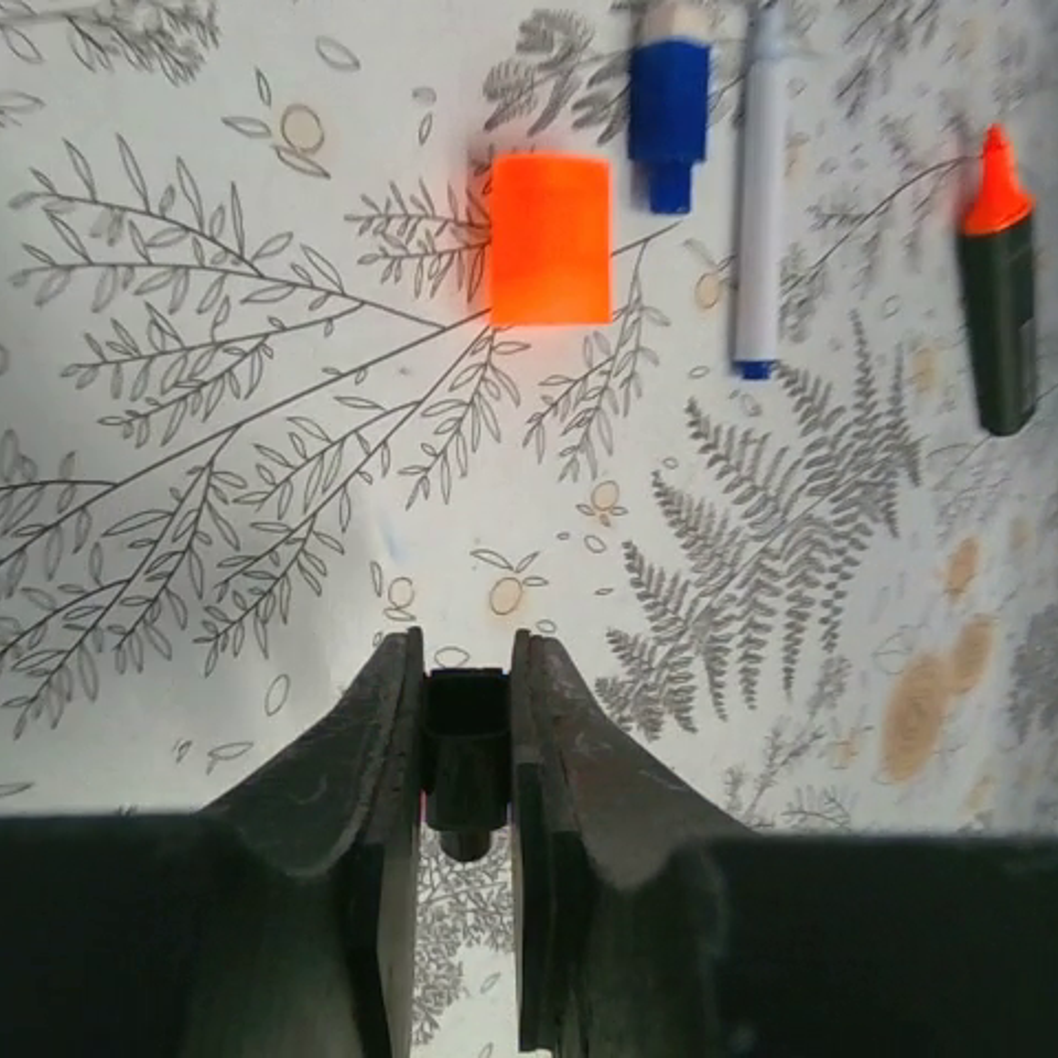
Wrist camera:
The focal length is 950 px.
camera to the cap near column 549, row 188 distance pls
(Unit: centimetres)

17.3 centimetres

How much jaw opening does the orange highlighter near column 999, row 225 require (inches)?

0.9 inches

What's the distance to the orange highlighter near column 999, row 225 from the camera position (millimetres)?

280 millimetres

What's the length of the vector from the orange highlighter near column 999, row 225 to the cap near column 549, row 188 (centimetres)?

18.0 centimetres

